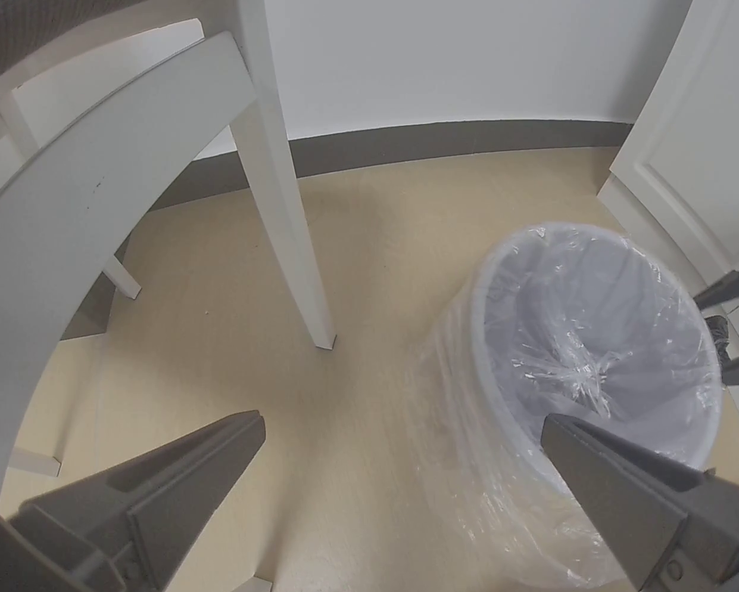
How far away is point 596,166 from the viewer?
67.5cm

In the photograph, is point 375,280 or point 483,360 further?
point 375,280

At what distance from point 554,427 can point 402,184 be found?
0.605 metres

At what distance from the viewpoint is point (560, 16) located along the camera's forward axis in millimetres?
395

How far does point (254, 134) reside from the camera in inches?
6.31

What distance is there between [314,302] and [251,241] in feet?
0.946

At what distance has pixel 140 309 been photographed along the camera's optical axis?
47.4cm

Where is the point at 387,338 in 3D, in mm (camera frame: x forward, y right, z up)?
(447, 26, -63)

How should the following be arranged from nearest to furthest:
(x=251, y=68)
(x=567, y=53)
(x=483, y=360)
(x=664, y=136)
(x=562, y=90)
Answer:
(x=251, y=68)
(x=483, y=360)
(x=664, y=136)
(x=567, y=53)
(x=562, y=90)

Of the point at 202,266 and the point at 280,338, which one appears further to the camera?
the point at 202,266

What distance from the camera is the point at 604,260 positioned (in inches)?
9.49

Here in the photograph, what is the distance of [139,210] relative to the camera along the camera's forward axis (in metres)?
0.091

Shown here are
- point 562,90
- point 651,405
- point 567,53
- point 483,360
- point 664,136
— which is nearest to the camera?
point 483,360

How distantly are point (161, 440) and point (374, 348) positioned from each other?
0.333 meters

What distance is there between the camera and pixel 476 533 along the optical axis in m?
0.311

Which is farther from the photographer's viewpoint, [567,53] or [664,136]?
[567,53]

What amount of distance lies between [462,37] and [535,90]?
0.240 m

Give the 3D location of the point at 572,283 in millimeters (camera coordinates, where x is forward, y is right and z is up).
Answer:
(268, 202, 9)

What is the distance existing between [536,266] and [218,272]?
488 millimetres

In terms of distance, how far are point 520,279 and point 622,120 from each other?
35.73 inches

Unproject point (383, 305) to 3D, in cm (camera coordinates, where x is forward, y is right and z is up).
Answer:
(47.5, 2.1, -1.5)

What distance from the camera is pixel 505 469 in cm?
16.4

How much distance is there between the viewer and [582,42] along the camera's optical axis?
0.444 m
